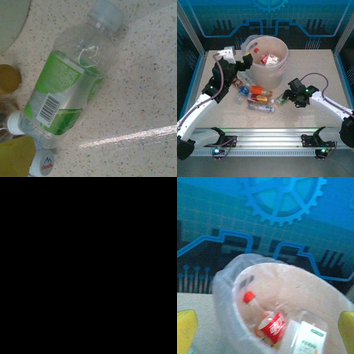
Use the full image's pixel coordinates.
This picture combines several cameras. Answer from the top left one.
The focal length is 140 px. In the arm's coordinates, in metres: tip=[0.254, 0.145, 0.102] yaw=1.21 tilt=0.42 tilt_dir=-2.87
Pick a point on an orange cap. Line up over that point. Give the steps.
Orange cap: at (1, 78)
Spot straight below the gripper: (124, 108)
Error right in the image ~ -0.149 m
Error up in the image ~ 0.041 m
Image right, in the arm's axes = (cos(yaw), sin(yaw)) = (cos(1.21), sin(1.21)) = (0.353, 0.936)
Image up, in the arm's axes = (-sin(yaw), cos(yaw)) = (-0.936, 0.353)
Move = error right * image right + error up * image up = -0.149 * (0.353, 0.936) + 0.041 * (-0.936, 0.353) = (-0.091, -0.125) m
Target = tip + move = (0.254, 0.145) + (-0.091, -0.125) = (0.163, 0.020) m
Length of the move = sqrt((-0.091)**2 + (-0.125)**2) = 0.155 m
Lined up to begin with (within 0.02 m)? 0.155 >= 0.02, so no
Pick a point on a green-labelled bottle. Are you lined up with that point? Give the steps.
Green-labelled bottle: at (64, 86)
Spot straight below the gripper: (124, 108)
Error right in the image ~ -0.048 m
Error up in the image ~ 0.033 m
Image right, in the arm's axes = (cos(yaw), sin(yaw)) = (cos(1.21), sin(1.21)) = (0.353, 0.936)
Image up, in the arm's axes = (-sin(yaw), cos(yaw)) = (-0.936, 0.353)
Move = error right * image right + error up * image up = -0.048 * (0.353, 0.936) + 0.033 * (-0.936, 0.353) = (-0.048, -0.033) m
Target = tip + move = (0.254, 0.145) + (-0.048, -0.033) = (0.206, 0.112) m
Length of the move = sqrt((-0.048)**2 + (-0.033)**2) = 0.058 m
Lined up (within 0.02 m)? 0.058 >= 0.02, so no
